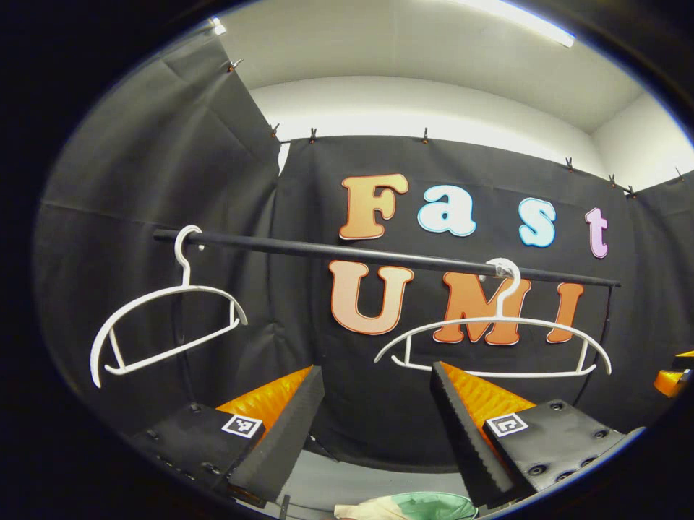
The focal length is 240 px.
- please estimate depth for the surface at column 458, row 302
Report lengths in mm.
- 731 millimetres.
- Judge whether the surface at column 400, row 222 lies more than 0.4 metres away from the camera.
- Yes.
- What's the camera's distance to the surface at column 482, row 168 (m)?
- 0.826 metres.
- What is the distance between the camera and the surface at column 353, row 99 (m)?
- 1.148 metres.
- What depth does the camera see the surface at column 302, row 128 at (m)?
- 1.208 metres.
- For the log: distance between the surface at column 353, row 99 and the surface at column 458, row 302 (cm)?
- 146.2 centimetres.
